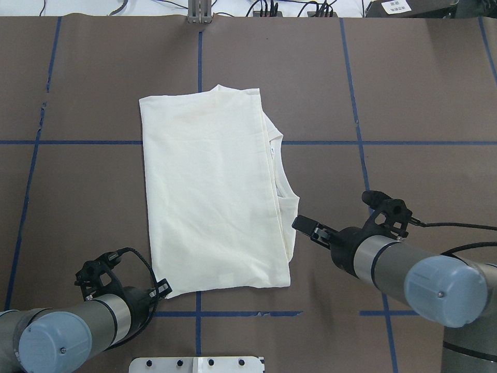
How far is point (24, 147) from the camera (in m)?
0.891
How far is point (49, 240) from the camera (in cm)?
80.7
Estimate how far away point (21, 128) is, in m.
0.905
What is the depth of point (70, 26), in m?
1.020
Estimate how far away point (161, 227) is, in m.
0.805
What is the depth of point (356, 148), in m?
0.897
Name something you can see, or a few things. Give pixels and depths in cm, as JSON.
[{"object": "cream long-sleeve cat shirt", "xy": [222, 214], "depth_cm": 82.3}, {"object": "aluminium frame post", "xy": [199, 11], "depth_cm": 99.0}]
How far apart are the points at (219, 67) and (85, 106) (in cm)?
36.9
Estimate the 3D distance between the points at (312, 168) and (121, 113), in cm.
50.0
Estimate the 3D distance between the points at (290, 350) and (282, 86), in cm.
64.4
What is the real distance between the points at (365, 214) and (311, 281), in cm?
20.3
